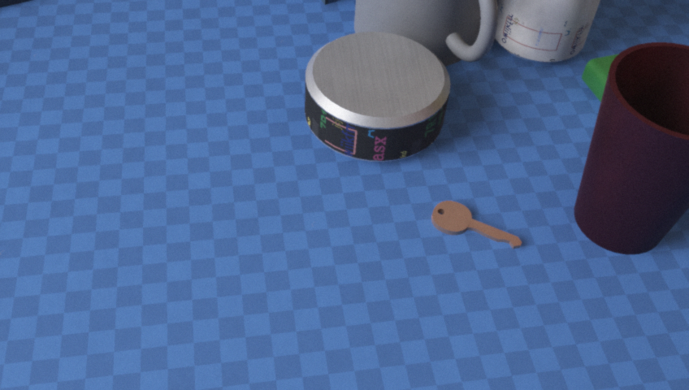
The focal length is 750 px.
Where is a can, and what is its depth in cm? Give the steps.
Location: (375, 96)
Edge pixels: (305, 96), (448, 96)
Span in pixels = 448 - 305 = 143 px
Real span: about 8.2 cm
Distance = focal length * real span / span in pixels = 750 * 8.2 / 143 = 43.0 cm
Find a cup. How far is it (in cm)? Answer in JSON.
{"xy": [638, 151], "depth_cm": 34.3}
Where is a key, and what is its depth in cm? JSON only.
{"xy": [463, 222], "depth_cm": 40.7}
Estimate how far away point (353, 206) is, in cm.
41.4
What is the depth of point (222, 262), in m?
0.39
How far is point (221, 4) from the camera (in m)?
0.53
